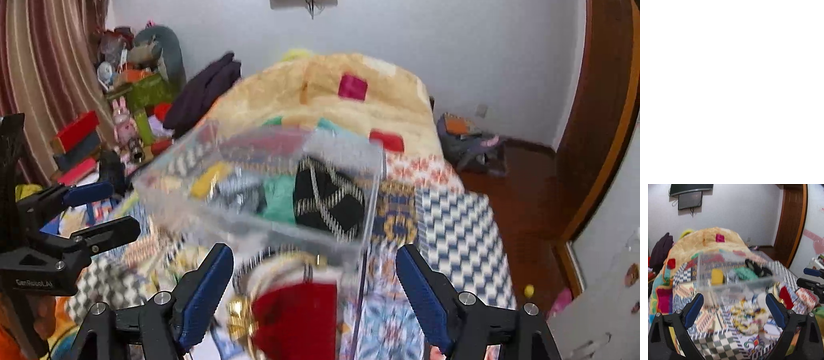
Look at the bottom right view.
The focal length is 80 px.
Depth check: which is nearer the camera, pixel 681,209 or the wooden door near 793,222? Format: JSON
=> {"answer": "pixel 681,209"}
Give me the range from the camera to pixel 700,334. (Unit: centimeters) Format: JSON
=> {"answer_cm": 13.1}
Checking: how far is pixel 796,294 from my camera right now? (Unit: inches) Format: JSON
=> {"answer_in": 10.6}
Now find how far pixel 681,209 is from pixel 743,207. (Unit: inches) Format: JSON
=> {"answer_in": 45.7}
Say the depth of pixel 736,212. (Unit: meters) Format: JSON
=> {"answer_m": 1.298}
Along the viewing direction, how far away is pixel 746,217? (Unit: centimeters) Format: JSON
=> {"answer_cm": 145.6}
